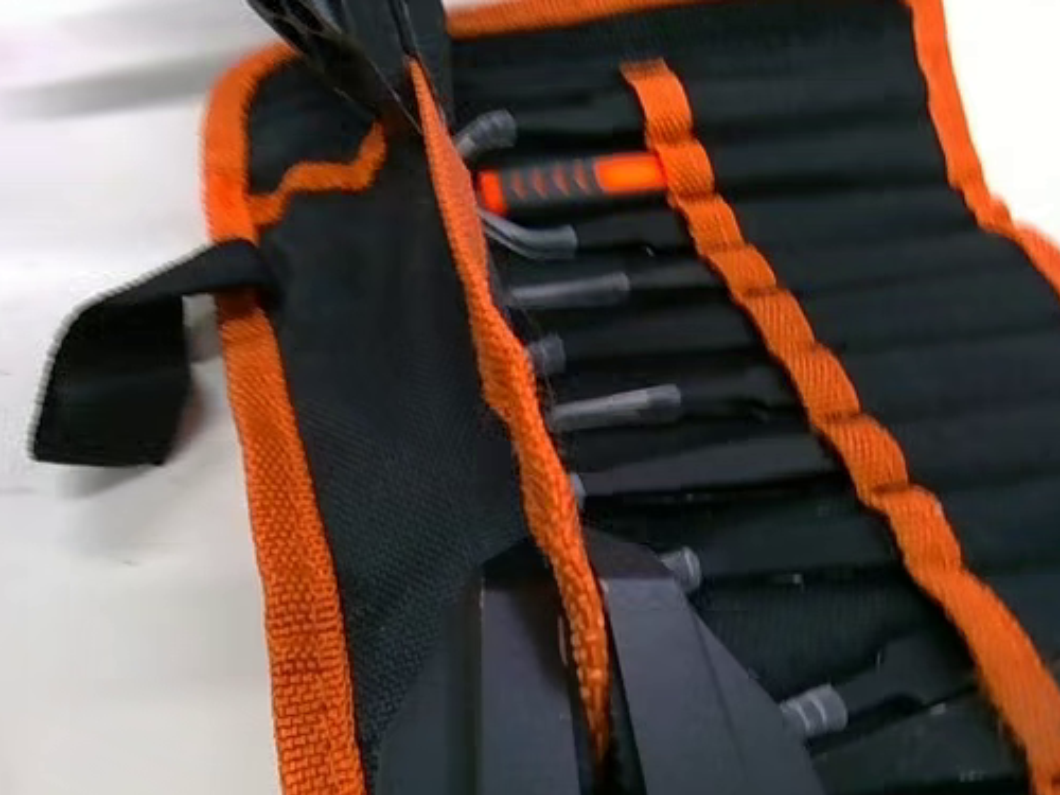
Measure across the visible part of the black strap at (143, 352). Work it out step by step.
True span ≈ 2.2 cm
Endpoints: (75, 314), (192, 379)
Apparent span = √((192 − 75)² + (379 − 314)²) = 134 px
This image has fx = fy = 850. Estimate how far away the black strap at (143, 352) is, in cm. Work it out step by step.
Depth = focal length × true span / apparent span = 850 × 2.2 / 134 = 14.0 cm
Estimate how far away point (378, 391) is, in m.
0.150
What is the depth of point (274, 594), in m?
0.127
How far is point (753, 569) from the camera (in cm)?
13.3
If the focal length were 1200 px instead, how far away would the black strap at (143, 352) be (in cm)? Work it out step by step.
Depth = focal length × true span / apparent span = 1200 × 2.2 / 134 = 19.7 cm
